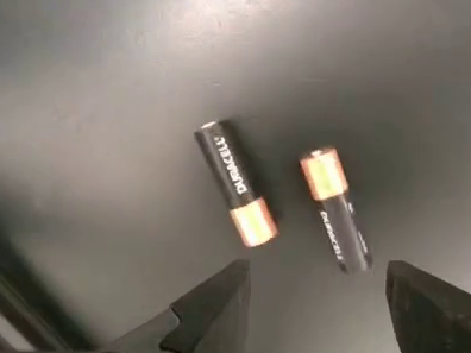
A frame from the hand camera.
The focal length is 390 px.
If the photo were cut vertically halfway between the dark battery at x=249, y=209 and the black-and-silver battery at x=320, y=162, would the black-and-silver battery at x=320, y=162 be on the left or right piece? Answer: right
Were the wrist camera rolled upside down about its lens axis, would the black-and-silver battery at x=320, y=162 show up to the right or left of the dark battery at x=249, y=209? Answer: left
